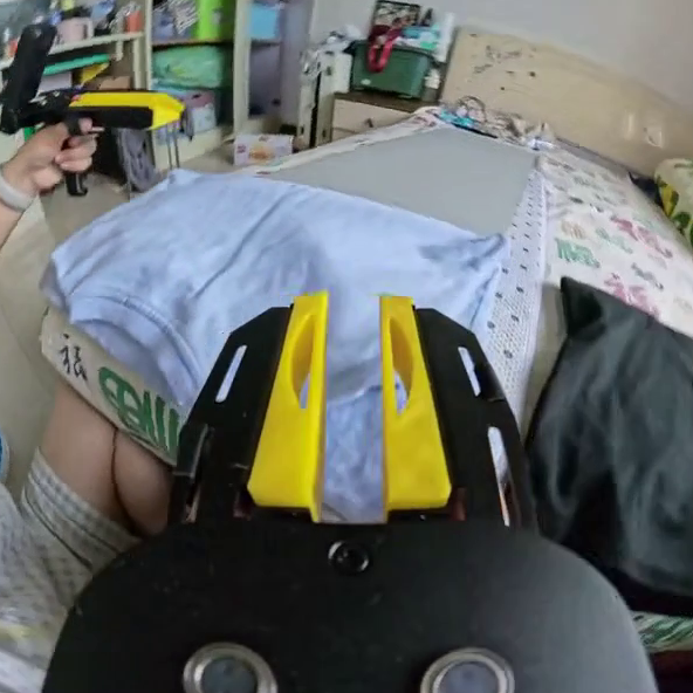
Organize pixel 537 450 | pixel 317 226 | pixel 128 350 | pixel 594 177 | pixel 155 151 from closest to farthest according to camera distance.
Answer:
pixel 537 450 → pixel 128 350 → pixel 317 226 → pixel 594 177 → pixel 155 151

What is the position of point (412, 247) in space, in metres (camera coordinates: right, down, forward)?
(0.093, -0.138, 0.442)

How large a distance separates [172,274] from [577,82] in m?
2.88

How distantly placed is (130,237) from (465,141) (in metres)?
1.48

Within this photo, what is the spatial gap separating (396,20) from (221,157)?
1.88 metres

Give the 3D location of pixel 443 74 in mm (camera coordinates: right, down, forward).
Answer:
(754, -2095, 1939)

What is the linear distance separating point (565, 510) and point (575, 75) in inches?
112.44

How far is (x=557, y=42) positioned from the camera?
1.42 meters

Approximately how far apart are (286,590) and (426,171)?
3.081 feet

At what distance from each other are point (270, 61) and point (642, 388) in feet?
12.39

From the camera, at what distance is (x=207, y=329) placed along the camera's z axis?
13.33 inches

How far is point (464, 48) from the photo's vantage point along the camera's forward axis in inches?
69.06

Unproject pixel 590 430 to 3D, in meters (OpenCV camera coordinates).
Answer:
(0.258, 0.097, 0.291)

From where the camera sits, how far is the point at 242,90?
2188 mm

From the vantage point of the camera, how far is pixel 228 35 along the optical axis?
1.82 metres

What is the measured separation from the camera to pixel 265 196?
20.42 inches

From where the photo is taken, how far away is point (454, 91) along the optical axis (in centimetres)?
198.2

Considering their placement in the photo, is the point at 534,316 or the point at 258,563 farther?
the point at 534,316

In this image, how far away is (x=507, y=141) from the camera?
5.110 ft

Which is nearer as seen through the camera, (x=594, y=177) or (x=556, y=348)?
(x=556, y=348)

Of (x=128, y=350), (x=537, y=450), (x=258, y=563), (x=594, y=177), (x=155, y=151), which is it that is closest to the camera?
(x=258, y=563)

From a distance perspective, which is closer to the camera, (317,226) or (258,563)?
(258,563)

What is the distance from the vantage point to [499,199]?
0.74 m
